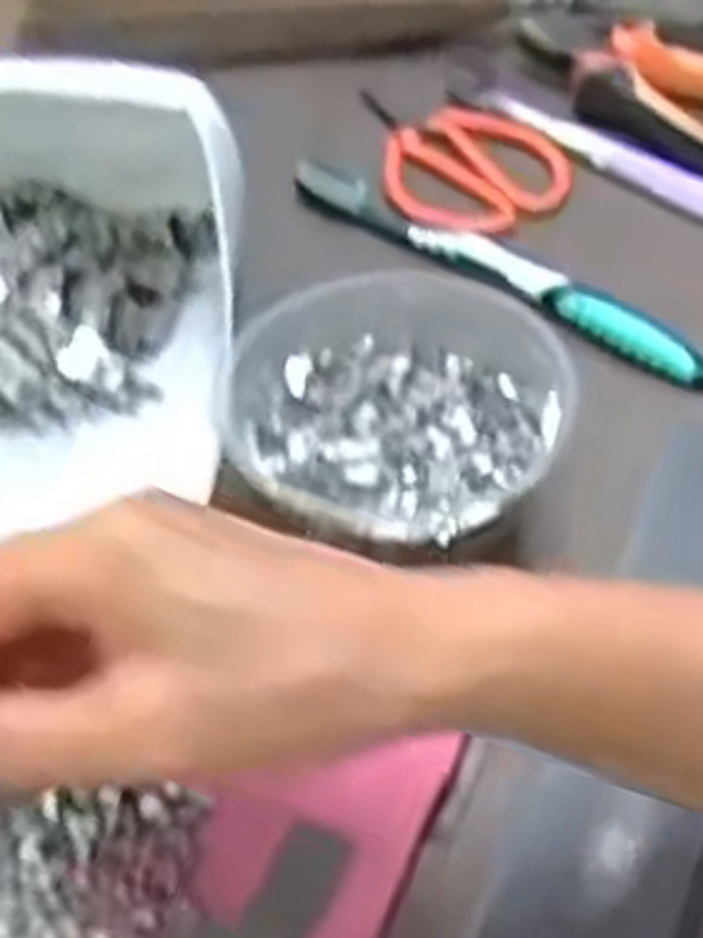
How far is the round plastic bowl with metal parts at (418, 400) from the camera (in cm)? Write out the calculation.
Edges: (223, 409), (580, 407)
True size: about 11.1 cm
Apparent size = sqrt((580 - 223)^2 + (409 - 407)^2) = 357 px
Focal length: about 1640 px
Distance = focal length * true size / apparent size = 1640 * 11.1 / 357 = 51.0 cm
